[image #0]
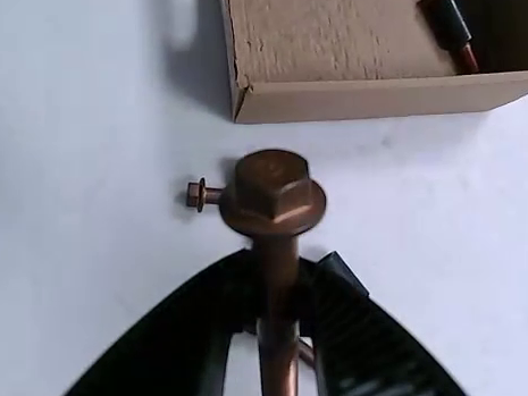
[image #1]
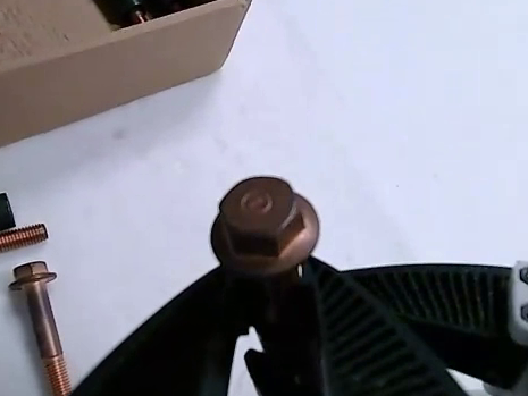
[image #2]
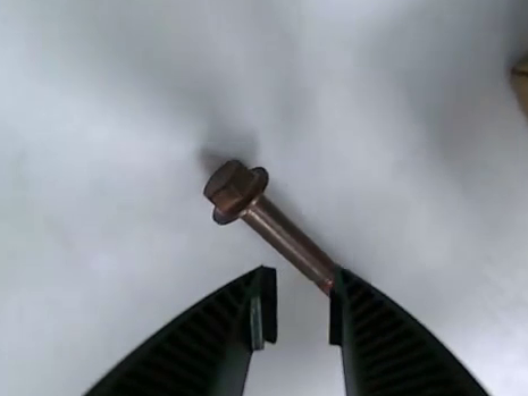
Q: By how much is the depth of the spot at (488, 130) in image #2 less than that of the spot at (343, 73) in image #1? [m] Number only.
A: 0.208
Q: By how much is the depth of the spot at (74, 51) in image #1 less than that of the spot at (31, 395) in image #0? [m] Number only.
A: 0.037
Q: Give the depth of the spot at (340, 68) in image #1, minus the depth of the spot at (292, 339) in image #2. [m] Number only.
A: 0.194
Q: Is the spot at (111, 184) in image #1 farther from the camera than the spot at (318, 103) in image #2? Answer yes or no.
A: yes
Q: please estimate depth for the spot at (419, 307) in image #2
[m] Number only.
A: 0.186
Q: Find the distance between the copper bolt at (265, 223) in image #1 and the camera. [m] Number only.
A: 0.101
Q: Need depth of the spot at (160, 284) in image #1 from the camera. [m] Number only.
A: 0.277
